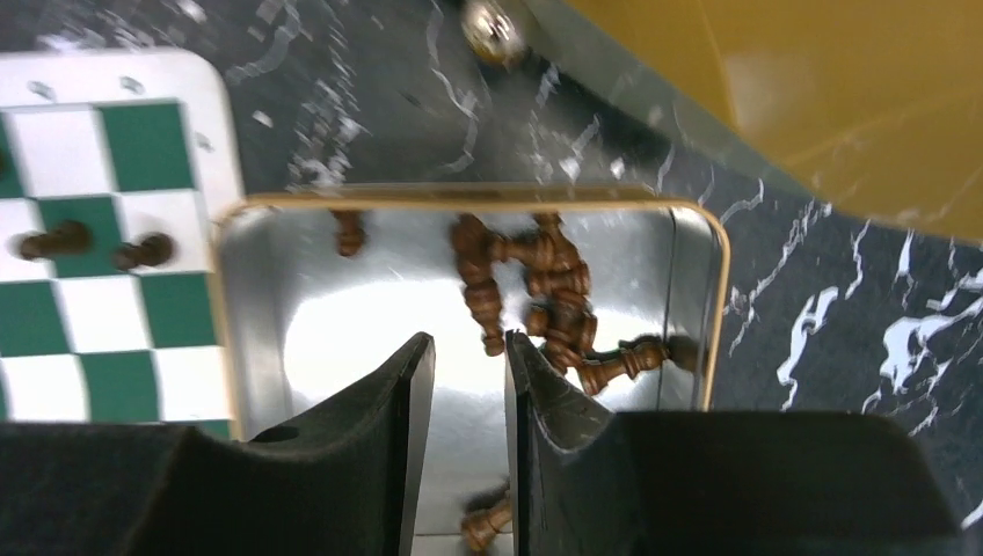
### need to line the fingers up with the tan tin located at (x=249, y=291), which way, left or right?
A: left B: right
A: left

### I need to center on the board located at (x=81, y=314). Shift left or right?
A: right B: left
B: left

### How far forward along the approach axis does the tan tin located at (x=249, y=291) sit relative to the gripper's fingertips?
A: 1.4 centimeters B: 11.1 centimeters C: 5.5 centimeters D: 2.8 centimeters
C: 5.5 centimeters

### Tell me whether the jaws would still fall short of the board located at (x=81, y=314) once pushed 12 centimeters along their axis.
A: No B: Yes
A: No

